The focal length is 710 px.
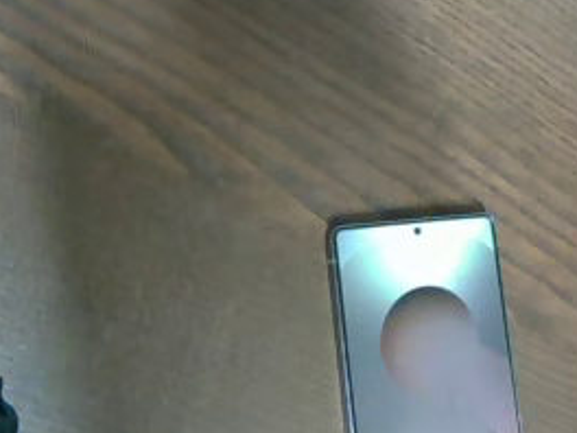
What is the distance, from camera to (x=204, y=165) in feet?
0.913

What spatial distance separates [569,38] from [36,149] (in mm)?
256

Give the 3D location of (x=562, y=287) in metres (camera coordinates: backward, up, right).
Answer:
(-0.325, -0.034, 0.130)

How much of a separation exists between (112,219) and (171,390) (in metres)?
0.065

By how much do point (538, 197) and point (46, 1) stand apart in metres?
0.227

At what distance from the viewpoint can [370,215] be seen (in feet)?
0.977

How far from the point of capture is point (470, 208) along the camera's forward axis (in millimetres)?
315

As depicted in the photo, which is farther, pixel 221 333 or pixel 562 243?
pixel 562 243

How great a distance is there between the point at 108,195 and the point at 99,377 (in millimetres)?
63

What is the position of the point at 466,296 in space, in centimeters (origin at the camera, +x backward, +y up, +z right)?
(-29.5, -3.3, 7.5)

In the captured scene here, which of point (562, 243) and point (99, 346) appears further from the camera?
point (562, 243)

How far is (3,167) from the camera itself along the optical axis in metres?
0.256

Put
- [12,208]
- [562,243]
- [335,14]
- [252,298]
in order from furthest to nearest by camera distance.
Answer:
[562,243] → [335,14] → [252,298] → [12,208]

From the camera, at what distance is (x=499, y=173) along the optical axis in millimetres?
322

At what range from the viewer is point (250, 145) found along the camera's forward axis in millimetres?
285

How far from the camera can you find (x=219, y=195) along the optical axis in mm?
279

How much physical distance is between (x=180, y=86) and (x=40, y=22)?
2.13 inches

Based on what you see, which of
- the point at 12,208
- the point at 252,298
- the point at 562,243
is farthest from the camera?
the point at 562,243

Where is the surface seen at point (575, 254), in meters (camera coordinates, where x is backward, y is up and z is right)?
(-0.330, -0.019, 0.138)

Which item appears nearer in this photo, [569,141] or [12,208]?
[12,208]

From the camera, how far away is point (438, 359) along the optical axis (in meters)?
0.289

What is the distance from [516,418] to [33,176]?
213mm

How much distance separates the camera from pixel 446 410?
0.288 meters
